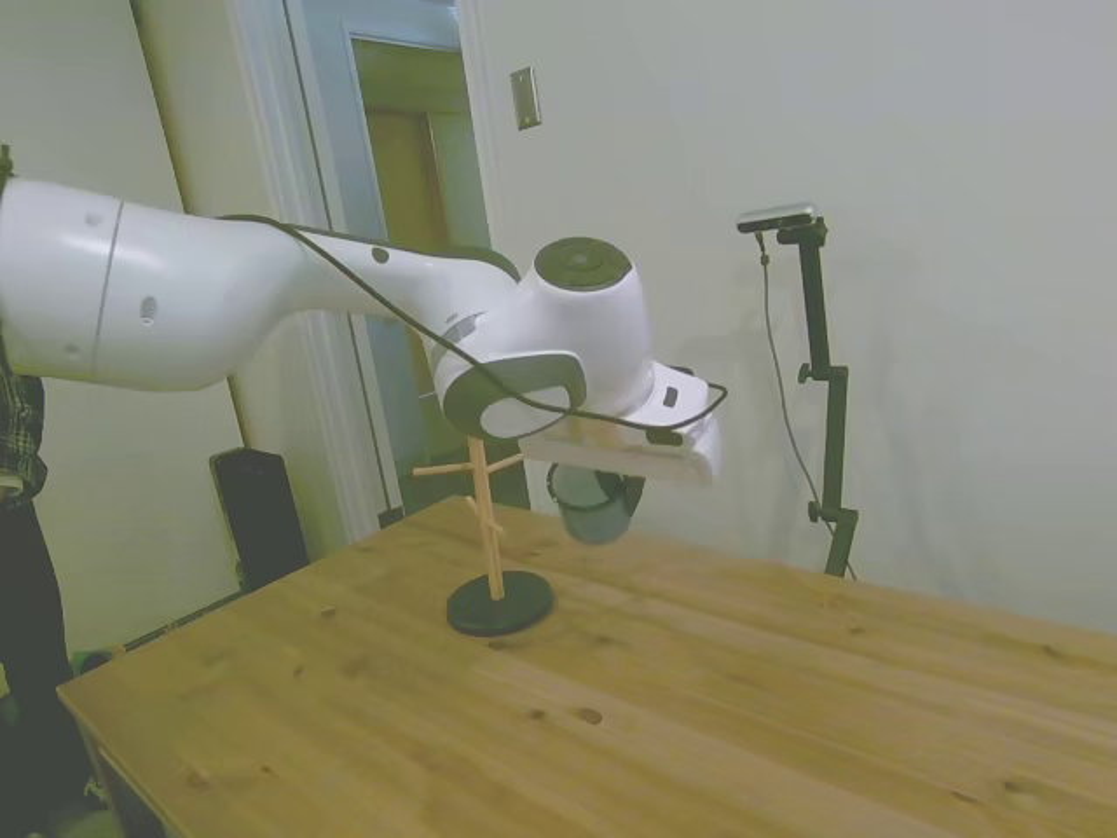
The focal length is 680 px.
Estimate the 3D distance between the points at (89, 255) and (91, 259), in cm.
0.2
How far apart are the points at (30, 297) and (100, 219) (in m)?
0.055
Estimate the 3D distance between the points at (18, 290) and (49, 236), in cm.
3.1
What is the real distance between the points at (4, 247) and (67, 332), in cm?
4.7
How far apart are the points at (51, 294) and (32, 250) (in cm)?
2.2
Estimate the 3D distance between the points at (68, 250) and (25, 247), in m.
0.018
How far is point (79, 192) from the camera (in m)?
0.376
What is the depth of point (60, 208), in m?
0.357
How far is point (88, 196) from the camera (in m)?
0.376
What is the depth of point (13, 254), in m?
0.338
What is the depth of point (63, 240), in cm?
35.0
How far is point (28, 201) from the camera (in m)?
0.350
